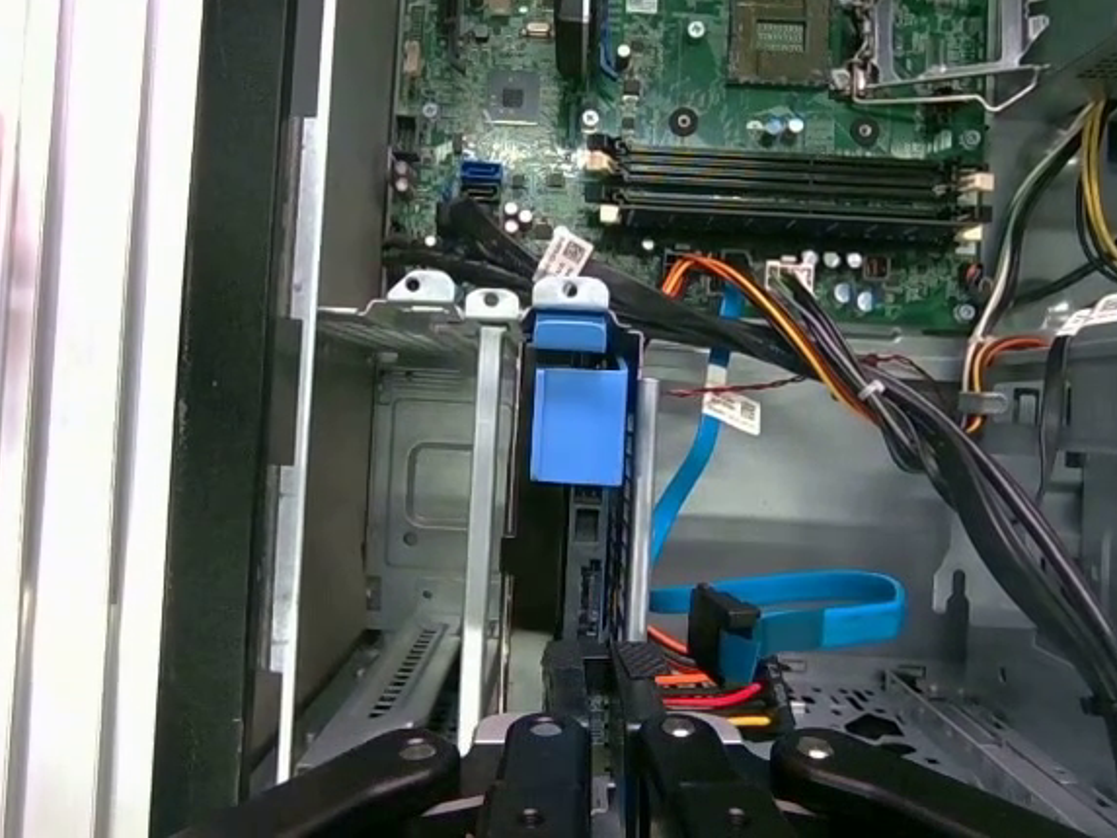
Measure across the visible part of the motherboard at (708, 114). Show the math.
Physical span ≈ 24.4 cm
Edges: (399, 110), (986, 118)
Span in pixels = √((986 - 399)² + (118 - 110)²) = 587 px
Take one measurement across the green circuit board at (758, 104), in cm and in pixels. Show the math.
Physical span ≈ 24.5 cm
Edges: (397, 76), (984, 123)
Span in pixels = √((984 - 397)² + (123 - 76)²) = 589 px
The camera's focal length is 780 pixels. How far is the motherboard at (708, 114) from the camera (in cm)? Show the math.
Distance = focal length × physical span / span in pixels = 780 × 24.4 / 587 = 32.4 cm
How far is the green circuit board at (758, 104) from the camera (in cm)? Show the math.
Distance = focal length × physical span / span in pixels = 780 × 24.5 / 589 = 32.4 cm
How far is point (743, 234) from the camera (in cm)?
31.2
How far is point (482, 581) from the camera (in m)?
0.18
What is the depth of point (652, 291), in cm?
25.4
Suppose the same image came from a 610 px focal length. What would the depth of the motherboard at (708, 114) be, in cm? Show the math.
Distance = focal length × physical span / span in pixels = 610 × 24.4 / 587 = 25.4 cm
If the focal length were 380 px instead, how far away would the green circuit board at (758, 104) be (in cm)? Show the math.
Distance = focal length × physical span / span in pixels = 380 × 24.5 / 589 = 15.8 cm
